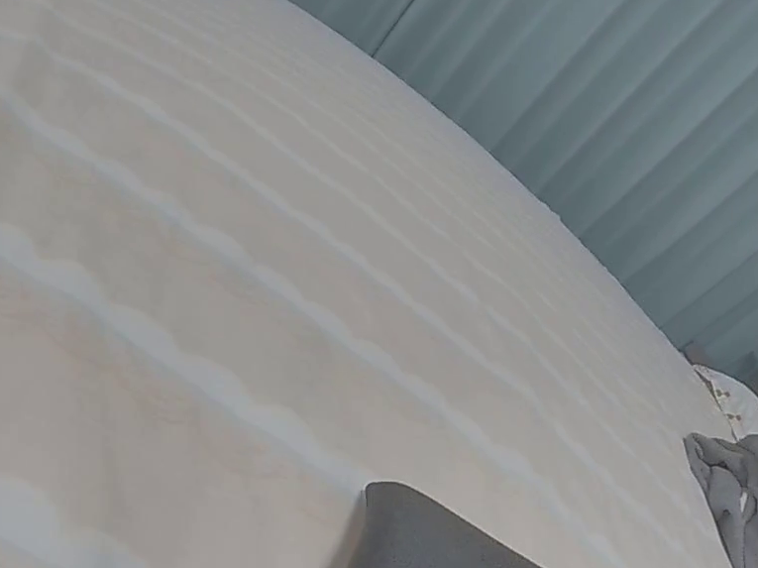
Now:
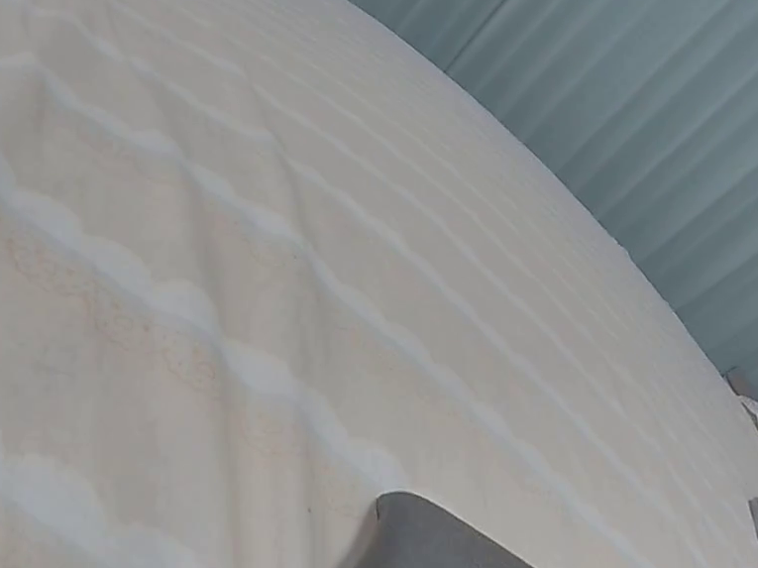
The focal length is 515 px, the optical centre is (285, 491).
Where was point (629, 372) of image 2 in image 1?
[505, 275]
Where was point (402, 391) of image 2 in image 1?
[72, 190]
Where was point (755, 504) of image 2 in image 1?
[691, 440]
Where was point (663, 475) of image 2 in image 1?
[529, 361]
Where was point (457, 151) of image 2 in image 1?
[322, 83]
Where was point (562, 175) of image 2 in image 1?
[498, 151]
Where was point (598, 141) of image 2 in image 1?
[534, 113]
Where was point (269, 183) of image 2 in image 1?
[10, 62]
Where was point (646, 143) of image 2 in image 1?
[582, 112]
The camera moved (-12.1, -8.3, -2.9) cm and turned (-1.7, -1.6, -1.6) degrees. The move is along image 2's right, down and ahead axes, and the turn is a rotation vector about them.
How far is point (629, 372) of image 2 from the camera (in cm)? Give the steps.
Same point in image 1: (505, 275)
Lens distortion: too large to triangulate
Depth ≈ 43.7 cm
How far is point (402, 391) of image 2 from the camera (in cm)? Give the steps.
Same point in image 1: (72, 190)
Lens distortion: too large to triangulate
Depth ≈ 20.2 cm
